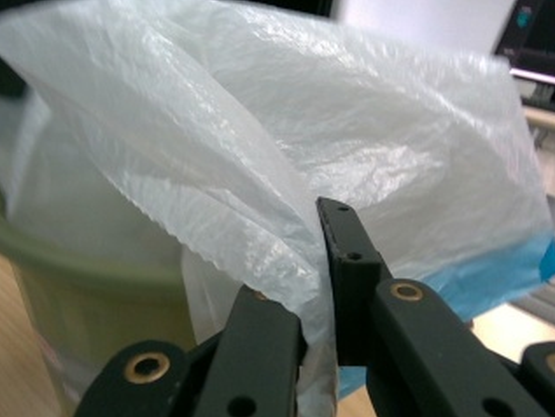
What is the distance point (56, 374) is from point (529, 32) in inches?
71.96

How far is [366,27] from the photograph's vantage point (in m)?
1.696

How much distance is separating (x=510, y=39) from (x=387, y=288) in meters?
1.811

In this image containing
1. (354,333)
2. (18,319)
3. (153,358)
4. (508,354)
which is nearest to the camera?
(153,358)

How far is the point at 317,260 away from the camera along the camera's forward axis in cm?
8.2

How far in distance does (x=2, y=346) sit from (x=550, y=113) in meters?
1.671

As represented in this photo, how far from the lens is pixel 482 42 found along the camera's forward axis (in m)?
1.496

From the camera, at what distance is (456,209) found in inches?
5.80

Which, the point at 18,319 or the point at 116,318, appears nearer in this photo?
the point at 116,318

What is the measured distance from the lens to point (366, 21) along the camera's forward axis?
5.538 ft

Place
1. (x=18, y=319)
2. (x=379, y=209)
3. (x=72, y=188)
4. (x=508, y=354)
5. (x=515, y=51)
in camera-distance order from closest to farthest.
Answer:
(x=379, y=209)
(x=72, y=188)
(x=18, y=319)
(x=508, y=354)
(x=515, y=51)

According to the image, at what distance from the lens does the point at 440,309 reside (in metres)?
0.064

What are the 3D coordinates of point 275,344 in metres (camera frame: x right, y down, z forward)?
(0.000, 0.021, 0.058)

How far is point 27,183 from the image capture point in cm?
16.9

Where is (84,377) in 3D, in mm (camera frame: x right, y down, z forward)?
(-97, 85, 192)

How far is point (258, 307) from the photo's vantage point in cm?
6.7

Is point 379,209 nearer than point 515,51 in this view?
Yes

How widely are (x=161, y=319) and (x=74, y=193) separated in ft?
0.224

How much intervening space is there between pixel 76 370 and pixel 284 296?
0.169 m

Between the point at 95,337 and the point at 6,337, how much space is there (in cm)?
23.5

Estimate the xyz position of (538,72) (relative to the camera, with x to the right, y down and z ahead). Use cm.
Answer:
(103.0, -53.6, 148.2)

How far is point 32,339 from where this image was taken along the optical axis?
0.335m

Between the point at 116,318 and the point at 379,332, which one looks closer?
the point at 379,332
